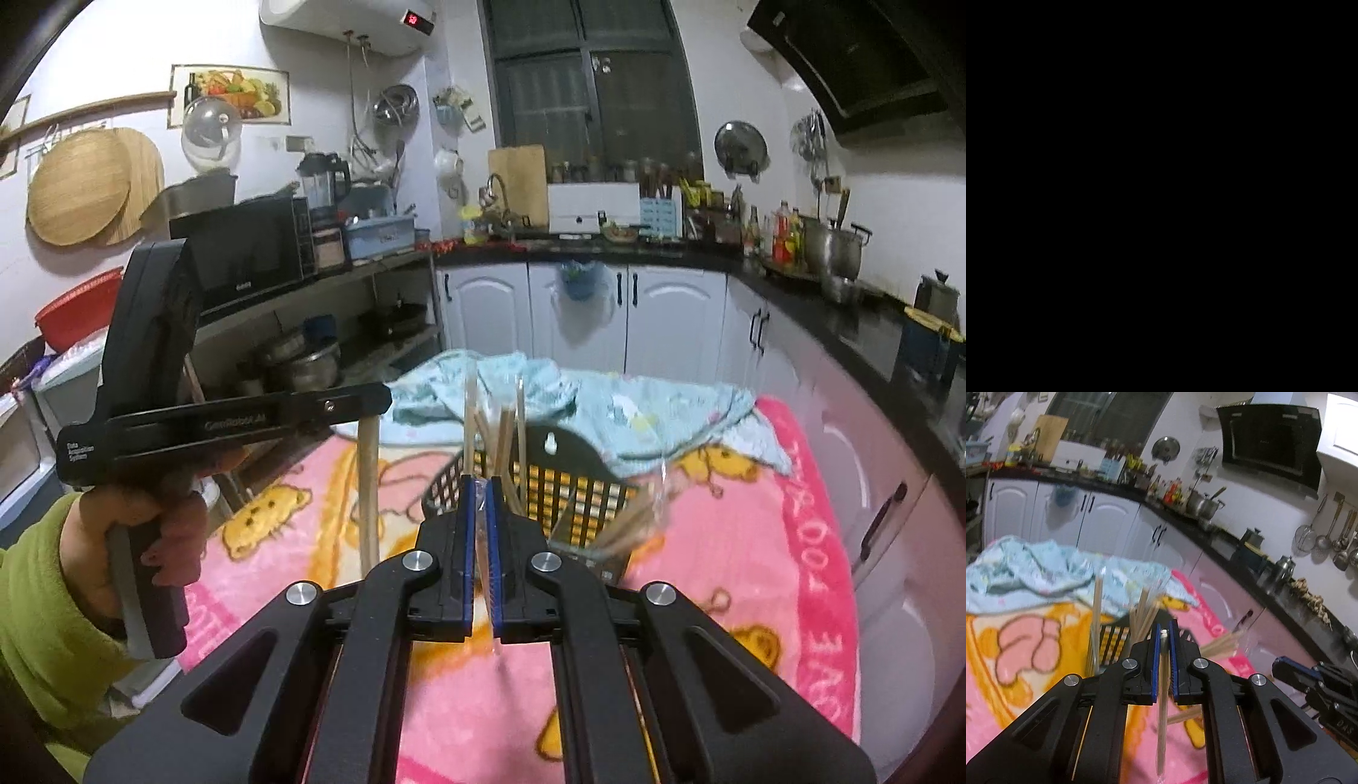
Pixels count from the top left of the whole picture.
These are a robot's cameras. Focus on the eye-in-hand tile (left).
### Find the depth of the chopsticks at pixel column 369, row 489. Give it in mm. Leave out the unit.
187

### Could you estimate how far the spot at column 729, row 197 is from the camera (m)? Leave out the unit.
1.339

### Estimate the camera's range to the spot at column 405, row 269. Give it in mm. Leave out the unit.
1637

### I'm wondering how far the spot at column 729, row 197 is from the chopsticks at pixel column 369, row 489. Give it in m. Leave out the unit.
2.028

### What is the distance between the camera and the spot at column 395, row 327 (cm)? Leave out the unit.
149.1

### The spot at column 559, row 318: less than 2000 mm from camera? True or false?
true

